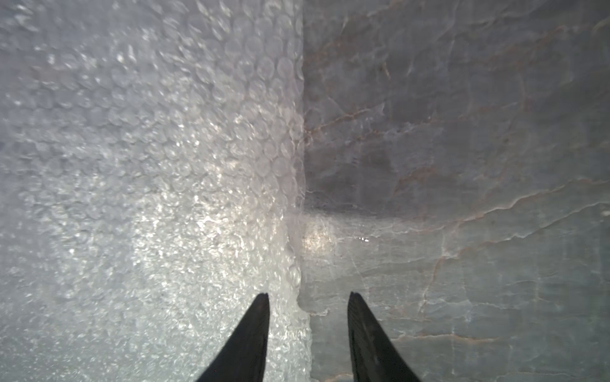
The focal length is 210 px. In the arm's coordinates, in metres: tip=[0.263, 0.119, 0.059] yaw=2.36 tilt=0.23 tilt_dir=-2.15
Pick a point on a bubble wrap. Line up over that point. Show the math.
Bubble wrap: at (151, 128)
Going straight down, the gripper lands at: (311, 248)
Gap right in the image: about -0.098 m
Gap up in the image: about 0.072 m
Image right, in the arm's axes = (cos(yaw), sin(yaw)) = (cos(2.36), sin(2.36)) = (-0.710, 0.704)
Image up, in the arm's axes = (-sin(yaw), cos(yaw)) = (-0.704, -0.710)
Move = gap right * image right + gap up * image up = -0.098 * (-0.710, 0.704) + 0.072 * (-0.704, -0.710) = (0.019, -0.120) m
Target = tip + move = (0.263, 0.119) + (0.019, -0.120) = (0.282, -0.001) m
Length of the move = sqrt(0.019^2 + (-0.120)^2) = 0.121 m
Already lined up (within 0.02 m)? 0.121 >= 0.02, so no
